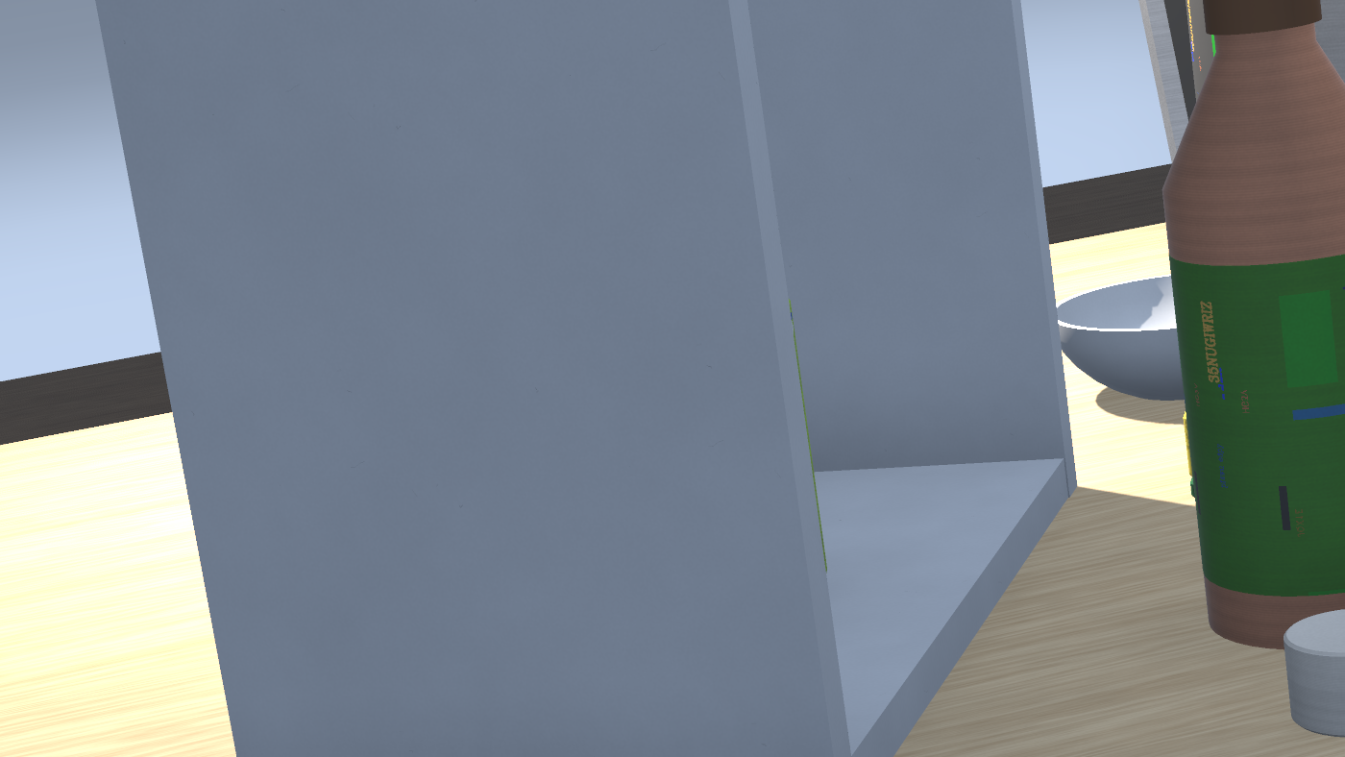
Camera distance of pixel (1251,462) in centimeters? 72.6
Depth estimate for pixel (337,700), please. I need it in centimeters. 69.0
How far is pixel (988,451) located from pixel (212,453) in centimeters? 31.8
